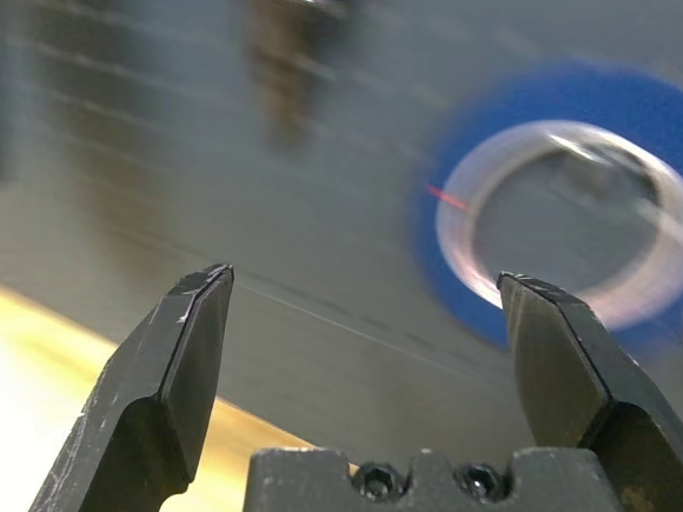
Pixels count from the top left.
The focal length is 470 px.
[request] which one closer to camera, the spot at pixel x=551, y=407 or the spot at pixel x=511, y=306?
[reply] spot at pixel x=551, y=407
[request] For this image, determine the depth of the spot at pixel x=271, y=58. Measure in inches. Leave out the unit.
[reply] 8.0
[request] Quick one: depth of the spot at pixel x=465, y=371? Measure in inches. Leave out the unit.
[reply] 9.7
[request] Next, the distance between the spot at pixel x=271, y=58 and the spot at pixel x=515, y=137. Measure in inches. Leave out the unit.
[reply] 4.3
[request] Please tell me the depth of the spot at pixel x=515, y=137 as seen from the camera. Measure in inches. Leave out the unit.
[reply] 6.9
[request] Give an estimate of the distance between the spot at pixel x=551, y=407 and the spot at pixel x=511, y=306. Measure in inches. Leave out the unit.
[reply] 1.1
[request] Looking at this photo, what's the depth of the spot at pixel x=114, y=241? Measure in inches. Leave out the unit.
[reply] 12.6
